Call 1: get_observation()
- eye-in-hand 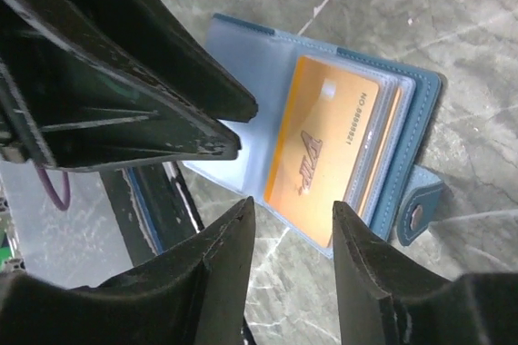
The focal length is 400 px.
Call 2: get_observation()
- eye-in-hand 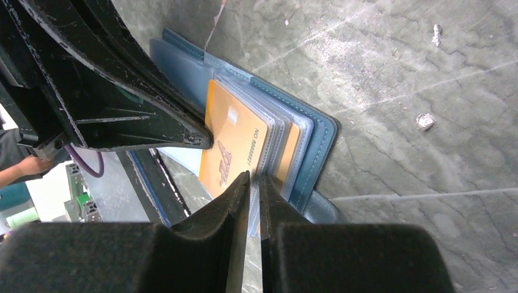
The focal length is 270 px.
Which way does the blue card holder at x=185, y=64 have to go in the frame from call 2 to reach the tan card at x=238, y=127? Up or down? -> down
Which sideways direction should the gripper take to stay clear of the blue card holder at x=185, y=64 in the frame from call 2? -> right
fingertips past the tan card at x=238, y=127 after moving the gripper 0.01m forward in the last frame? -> no
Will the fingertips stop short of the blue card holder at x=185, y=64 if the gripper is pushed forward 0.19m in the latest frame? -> no
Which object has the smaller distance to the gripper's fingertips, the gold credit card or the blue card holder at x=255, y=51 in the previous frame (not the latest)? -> the gold credit card
